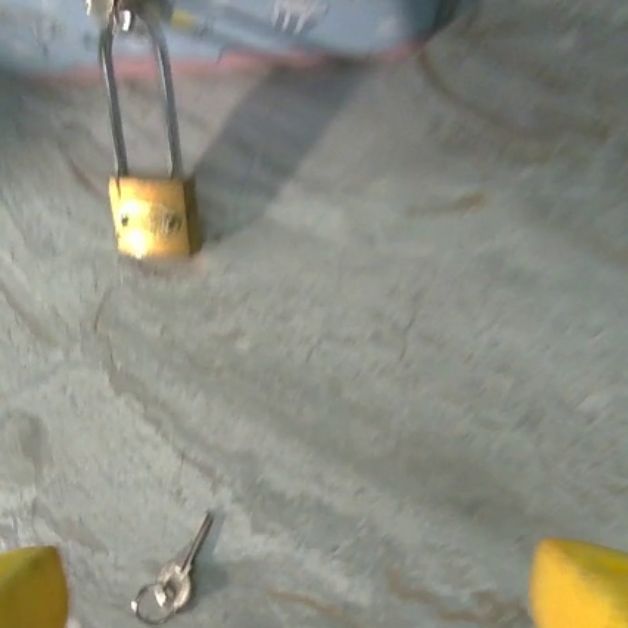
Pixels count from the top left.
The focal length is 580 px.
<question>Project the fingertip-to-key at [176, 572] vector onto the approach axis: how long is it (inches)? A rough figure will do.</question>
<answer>3 in</answer>
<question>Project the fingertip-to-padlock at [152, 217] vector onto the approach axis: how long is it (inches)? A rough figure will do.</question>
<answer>5 in</answer>
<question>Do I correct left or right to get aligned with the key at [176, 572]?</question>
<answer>left</answer>
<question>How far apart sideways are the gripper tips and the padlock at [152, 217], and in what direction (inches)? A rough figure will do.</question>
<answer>left: 2 in</answer>
